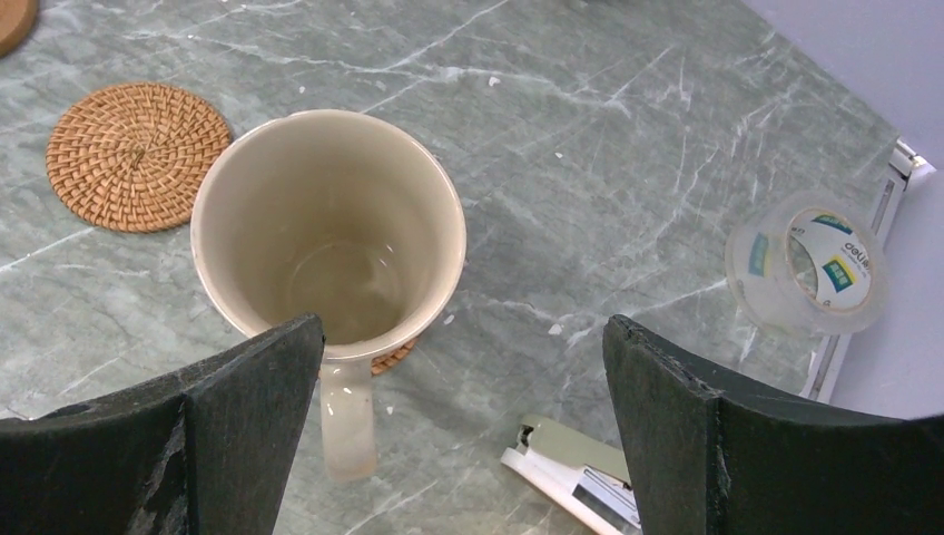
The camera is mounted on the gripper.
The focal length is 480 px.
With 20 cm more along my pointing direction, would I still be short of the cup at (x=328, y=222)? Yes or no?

No.

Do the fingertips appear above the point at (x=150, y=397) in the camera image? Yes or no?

Yes.

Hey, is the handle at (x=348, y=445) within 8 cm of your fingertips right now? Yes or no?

Yes.

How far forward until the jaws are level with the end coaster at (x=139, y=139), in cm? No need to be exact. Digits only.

16

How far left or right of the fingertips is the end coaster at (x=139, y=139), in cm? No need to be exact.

left: 20

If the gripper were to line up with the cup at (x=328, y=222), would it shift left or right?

left

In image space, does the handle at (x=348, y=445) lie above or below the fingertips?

Below.

